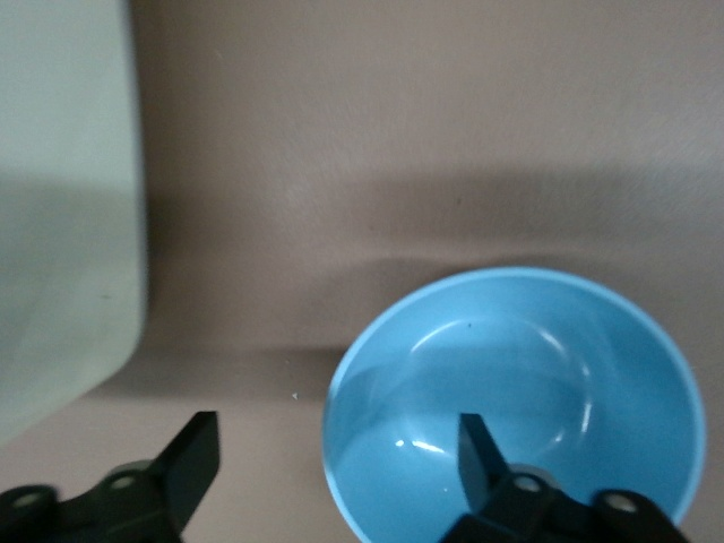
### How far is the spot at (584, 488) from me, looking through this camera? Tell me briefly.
The spot at (584, 488) sits about 0.185 m away.

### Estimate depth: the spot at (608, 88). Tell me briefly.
Estimated at 0.180 m.

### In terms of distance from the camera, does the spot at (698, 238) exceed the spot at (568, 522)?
Yes

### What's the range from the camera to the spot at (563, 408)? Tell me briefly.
It's about 0.195 m away.

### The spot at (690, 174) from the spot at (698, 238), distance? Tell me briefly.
Around 0.028 m, point to point.

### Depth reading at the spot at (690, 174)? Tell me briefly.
That's 0.183 m.

